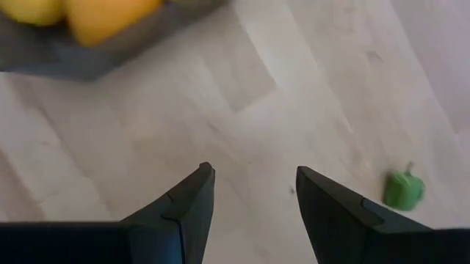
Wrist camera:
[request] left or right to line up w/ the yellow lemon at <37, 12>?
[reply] Left.
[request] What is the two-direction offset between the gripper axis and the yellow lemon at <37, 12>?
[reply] The gripper should go 6.0 in to the left and 3.1 in up.
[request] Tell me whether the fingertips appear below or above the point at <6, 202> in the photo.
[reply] The fingertips appear above the point at <6, 202> in the photo.
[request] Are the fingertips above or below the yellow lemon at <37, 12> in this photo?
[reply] The fingertips appear below the yellow lemon at <37, 12> in the photo.
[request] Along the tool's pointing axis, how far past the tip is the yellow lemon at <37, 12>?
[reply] The yellow lemon at <37, 12> is 3.6 in ahead.
